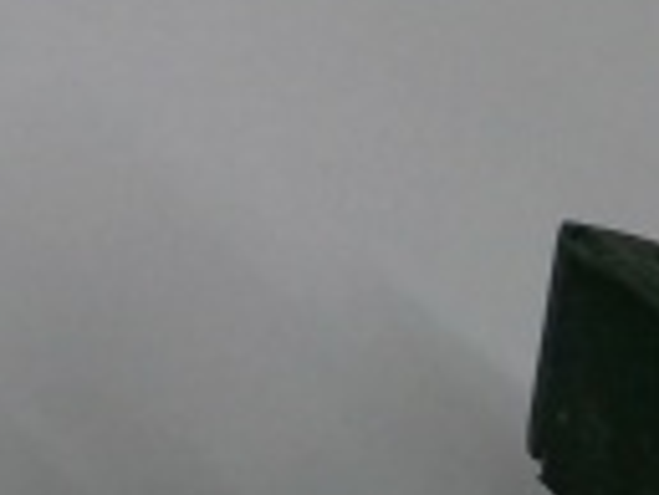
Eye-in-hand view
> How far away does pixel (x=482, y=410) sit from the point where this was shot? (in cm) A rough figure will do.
14
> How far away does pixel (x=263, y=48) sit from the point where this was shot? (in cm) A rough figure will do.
17
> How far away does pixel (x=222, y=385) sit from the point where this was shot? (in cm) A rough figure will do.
14
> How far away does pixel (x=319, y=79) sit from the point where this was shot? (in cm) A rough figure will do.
17
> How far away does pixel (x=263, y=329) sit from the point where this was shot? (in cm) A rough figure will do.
14
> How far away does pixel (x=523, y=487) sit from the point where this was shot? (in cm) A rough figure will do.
14
